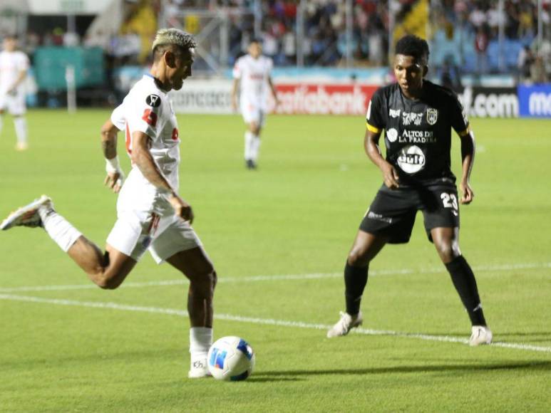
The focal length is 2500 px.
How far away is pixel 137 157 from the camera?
14.1 m

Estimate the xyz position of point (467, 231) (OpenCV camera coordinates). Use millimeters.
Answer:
(2250, 289, 29312)

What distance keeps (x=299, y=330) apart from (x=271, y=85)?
103 ft

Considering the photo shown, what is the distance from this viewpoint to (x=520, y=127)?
219 feet

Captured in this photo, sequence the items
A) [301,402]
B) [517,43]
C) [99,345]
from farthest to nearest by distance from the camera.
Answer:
[517,43], [99,345], [301,402]

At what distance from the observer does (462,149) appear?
57.5ft

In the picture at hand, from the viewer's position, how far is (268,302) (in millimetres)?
20453

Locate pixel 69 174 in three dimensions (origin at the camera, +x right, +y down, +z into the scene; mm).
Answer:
(-3698, -582, 44844)

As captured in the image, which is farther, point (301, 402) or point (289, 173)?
point (289, 173)

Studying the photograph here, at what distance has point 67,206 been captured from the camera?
34.6 meters

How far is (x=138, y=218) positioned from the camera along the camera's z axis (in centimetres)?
1455

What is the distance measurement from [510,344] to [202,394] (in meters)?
3.28

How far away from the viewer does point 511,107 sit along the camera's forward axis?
7531 centimetres

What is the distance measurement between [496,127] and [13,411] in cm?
5463

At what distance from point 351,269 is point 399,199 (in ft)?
2.52

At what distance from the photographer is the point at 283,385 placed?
14633mm

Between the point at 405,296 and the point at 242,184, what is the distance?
65.8 ft

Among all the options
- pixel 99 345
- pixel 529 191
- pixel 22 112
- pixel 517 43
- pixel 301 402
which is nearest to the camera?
pixel 301 402

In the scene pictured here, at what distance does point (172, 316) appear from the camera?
19344mm

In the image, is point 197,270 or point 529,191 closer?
point 197,270

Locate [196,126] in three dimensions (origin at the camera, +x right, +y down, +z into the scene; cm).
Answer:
(-237, -240, 7487)

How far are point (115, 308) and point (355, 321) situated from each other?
9.72ft
